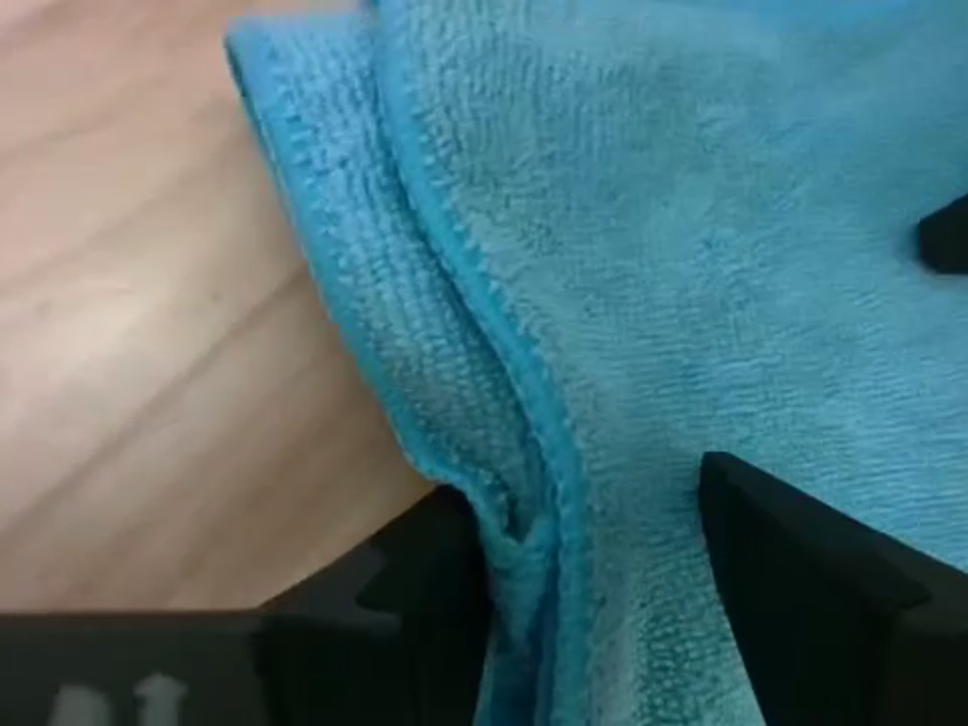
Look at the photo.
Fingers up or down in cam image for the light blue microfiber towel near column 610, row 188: up
